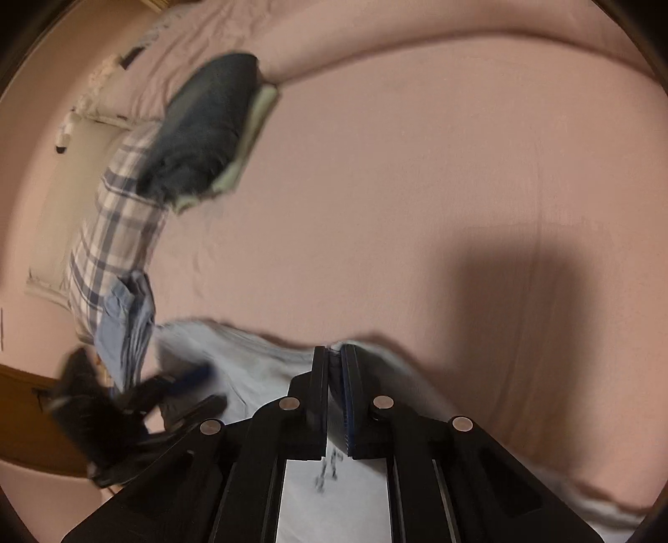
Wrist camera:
Q1. What's the front-to-back distance from the spot at pixel (x=433, y=293) to the spot at pixel (x=303, y=252), relative to the camera (inches)? Just the number.
A1. 2.7

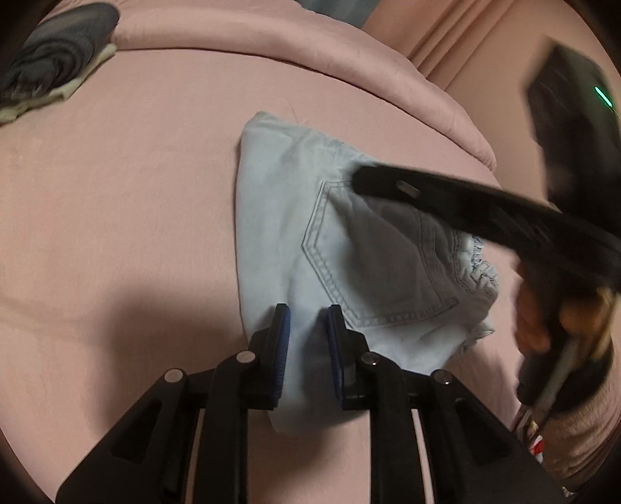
Q2. What's the front-to-back distance from the spot at pixel (x=316, y=410) to the spot at pixel (x=280, y=268), relative to the camera (inches)? Just the number.
A2. 1.3

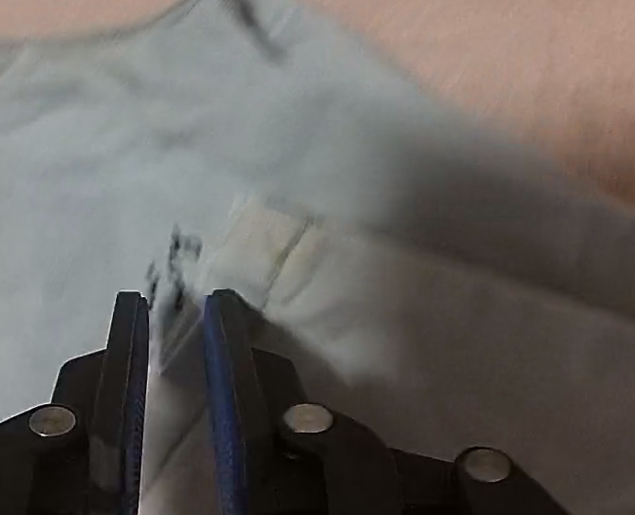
Q3. What's the front-to-back distance from the spot at pixel (x=600, y=437) to the spot at pixel (x=25, y=260), relative to the camera (inches)? Just the number.
A3. 1.4

